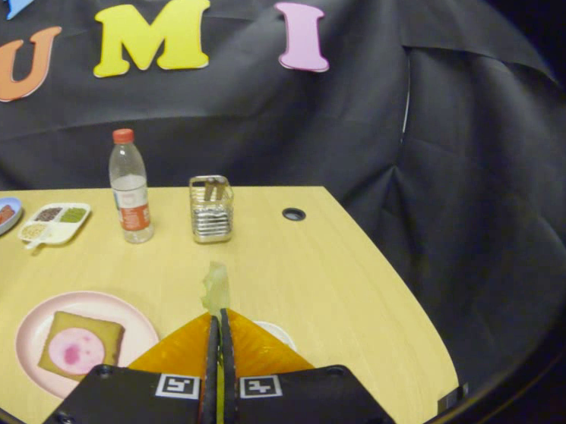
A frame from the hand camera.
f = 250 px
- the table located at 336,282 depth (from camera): 39.0 centimetres
